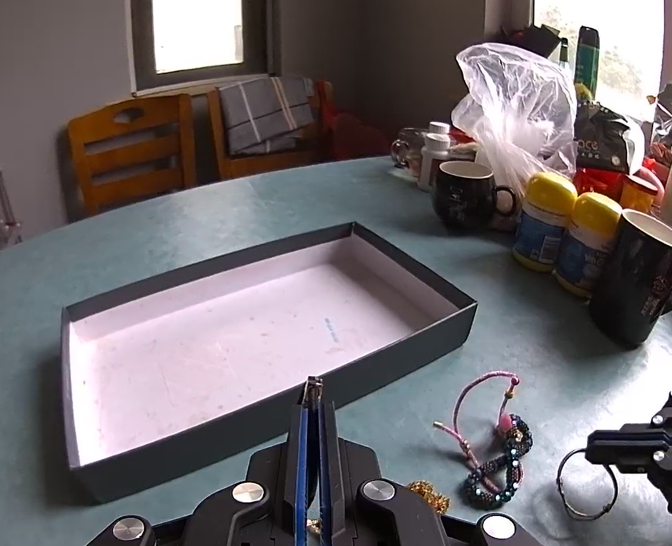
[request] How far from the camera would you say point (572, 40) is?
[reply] About 755 mm.
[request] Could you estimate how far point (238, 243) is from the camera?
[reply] About 447 mm.
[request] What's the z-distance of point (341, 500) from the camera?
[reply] About 72 mm.
